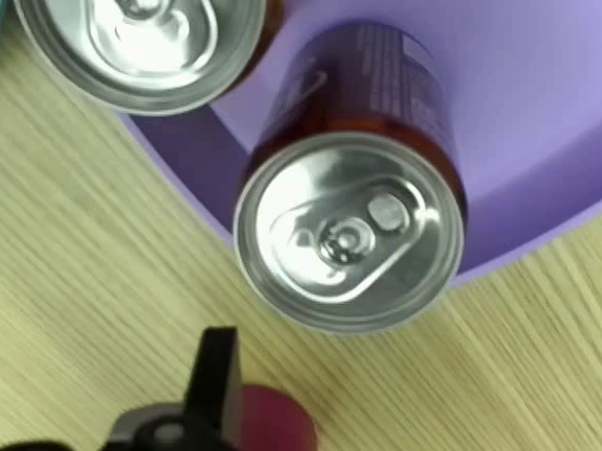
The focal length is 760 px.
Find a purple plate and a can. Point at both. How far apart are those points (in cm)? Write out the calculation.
Purple plate: pixel (575, 0), depth ~ 24.8 cm
Can: pixel (353, 200), depth ~ 17.4 cm
Difference in the image plane ~ 10.5 cm
Depth difference = 24.8 - 17.4 = 7.4 cm
Distance = sqrt(difference in the image plane**2 + depth difference**2) = sqrt(10.5**2 + 7.4**2) = 12.8 cm
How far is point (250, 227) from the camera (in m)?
0.182
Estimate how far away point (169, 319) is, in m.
0.329
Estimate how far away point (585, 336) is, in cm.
31.2
